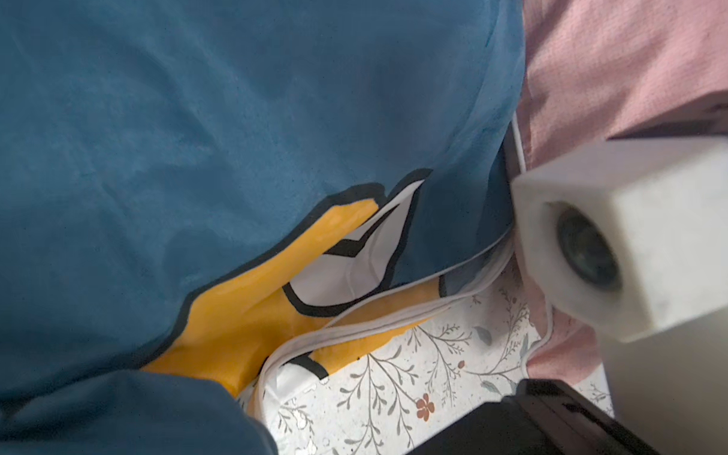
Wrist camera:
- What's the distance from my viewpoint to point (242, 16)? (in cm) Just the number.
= 12.7
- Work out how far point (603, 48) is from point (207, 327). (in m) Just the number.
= 0.272
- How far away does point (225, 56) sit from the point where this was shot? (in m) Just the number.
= 0.122
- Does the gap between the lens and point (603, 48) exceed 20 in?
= no
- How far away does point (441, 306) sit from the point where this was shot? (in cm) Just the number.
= 29.1
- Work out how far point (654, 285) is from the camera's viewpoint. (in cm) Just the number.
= 7.1
